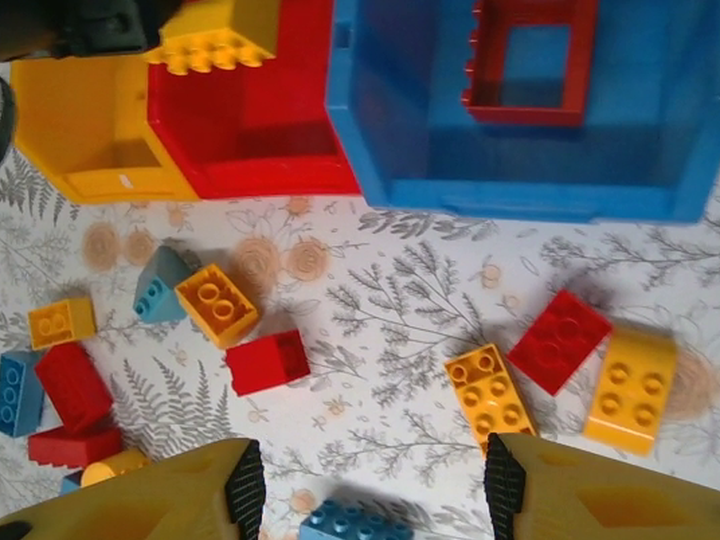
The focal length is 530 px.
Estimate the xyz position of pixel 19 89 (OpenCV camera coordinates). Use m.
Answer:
(-0.229, -0.121, 0.349)

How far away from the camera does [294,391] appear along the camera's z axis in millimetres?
354

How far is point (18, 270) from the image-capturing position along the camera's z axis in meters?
0.460

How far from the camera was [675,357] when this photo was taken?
255 mm

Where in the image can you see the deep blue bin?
[661, 100]

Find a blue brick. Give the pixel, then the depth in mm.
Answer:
(355, 539), 307 mm

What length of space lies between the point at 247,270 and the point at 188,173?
0.078 m

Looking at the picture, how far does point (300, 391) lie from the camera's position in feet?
1.157

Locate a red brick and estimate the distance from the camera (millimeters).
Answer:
(562, 337), 269 millimeters

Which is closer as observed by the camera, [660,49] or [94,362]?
[660,49]

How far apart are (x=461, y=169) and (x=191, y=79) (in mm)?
176

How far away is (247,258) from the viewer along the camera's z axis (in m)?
0.368

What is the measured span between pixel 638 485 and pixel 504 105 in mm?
263

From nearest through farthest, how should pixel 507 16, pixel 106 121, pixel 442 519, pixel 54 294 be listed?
pixel 507 16 < pixel 442 519 < pixel 106 121 < pixel 54 294

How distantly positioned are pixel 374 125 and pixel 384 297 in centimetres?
12.2

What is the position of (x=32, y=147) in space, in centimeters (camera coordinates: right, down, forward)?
(-22.5, -8.4, 35.9)

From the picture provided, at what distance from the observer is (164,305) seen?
354 mm

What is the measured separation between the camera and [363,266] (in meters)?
0.335

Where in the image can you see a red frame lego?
(582, 51)

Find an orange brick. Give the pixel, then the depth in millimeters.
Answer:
[490, 395], 285 millimeters

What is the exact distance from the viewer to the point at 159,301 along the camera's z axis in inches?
13.74

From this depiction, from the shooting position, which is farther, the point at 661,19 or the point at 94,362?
the point at 94,362
